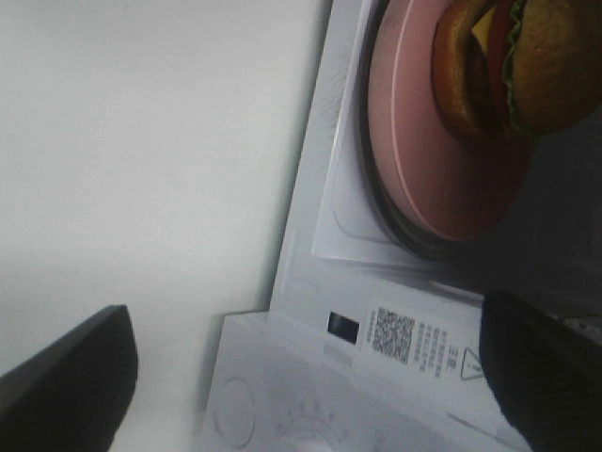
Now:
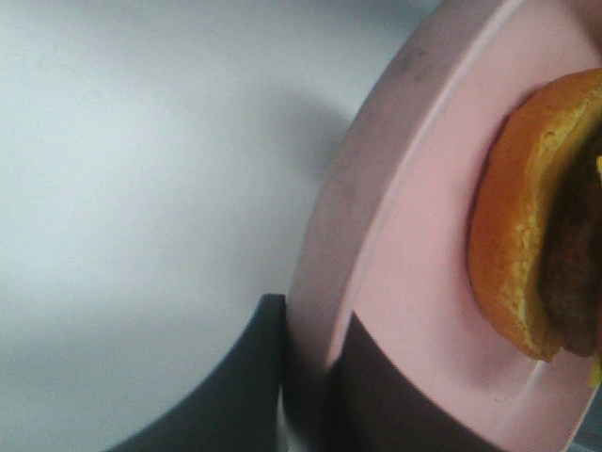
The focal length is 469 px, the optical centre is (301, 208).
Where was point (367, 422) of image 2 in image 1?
on the gripper
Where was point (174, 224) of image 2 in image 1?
[59, 137]
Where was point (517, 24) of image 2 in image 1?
out of view
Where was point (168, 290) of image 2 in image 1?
[63, 197]
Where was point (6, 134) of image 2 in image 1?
out of view
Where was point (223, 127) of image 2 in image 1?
[99, 45]
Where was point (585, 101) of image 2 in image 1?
out of view
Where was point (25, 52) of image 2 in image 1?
out of view
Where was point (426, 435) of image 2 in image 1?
on the gripper
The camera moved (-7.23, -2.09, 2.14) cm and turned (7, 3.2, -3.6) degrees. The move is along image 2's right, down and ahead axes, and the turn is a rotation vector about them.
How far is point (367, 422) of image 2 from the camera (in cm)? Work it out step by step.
Match in image 1: it moves with the camera, so can't triangulate
Depth by eye: about 6.7 cm
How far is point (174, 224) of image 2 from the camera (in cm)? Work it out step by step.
Match in image 1: (59, 137)
Lens distortion: small
Without the rotation = (59, 137) rotated by (-7, -3.2, 3.6) degrees = (32, 177)
Disparity in x = 32 - 174 = -142 px
Pixels from centre = 32 - 301 = -269 px
Depth = (focal length * move right - pixels from centre * move ahead) / disparity = (469 * (-7.23) - (-269) * 2.14) / (-142) = (-3390.87 - (-575.66)) / (-142) = -2815.21 / (-142) = 19.8 cm
